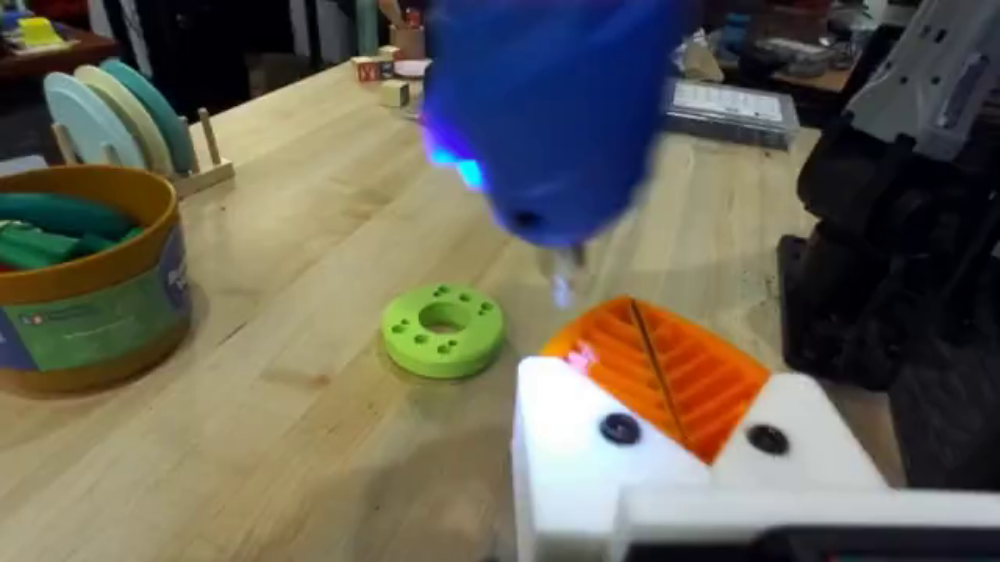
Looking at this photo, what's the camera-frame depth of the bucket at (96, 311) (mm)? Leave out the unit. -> 327
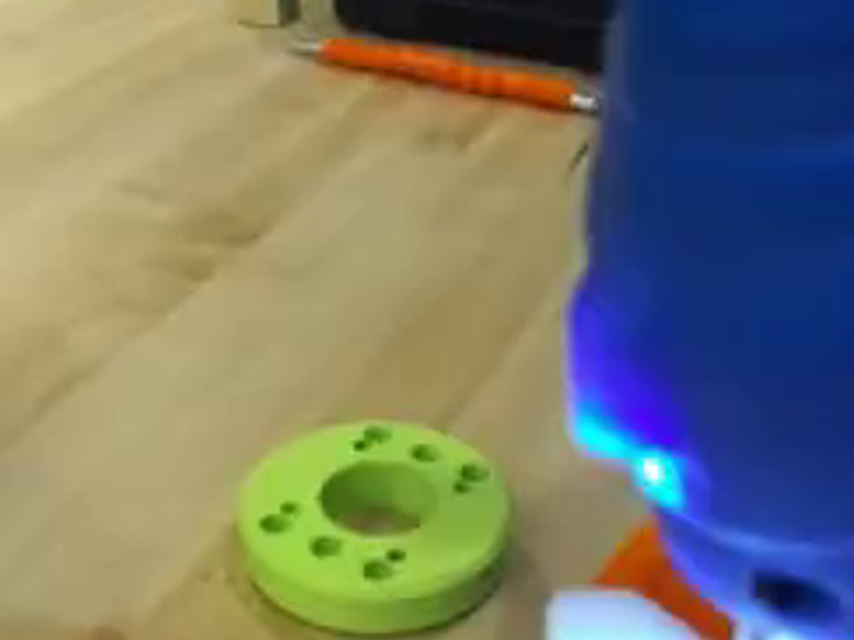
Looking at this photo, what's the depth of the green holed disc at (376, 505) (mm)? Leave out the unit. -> 427
